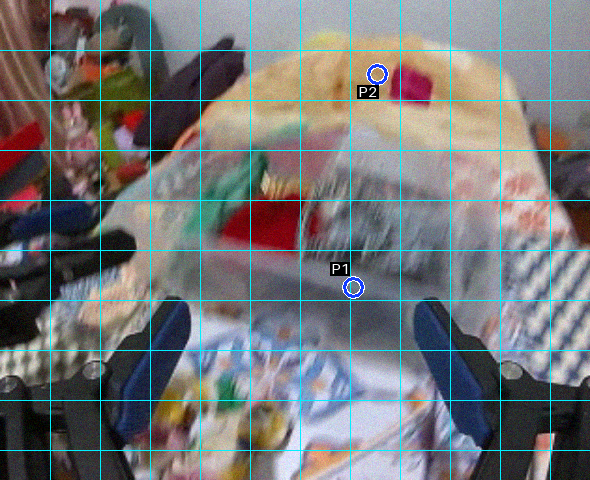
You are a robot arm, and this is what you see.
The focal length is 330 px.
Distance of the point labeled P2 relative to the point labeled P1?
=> The distance separating the point labeled P1 and the point labeled P2 is roughly 22.9 inches.
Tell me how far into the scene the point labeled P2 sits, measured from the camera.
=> The depth of the point labeled P2 is 23.6 inches.
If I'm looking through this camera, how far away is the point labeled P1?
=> In this image, the depth of the point labeled P1 is roughly 6.3 inches.
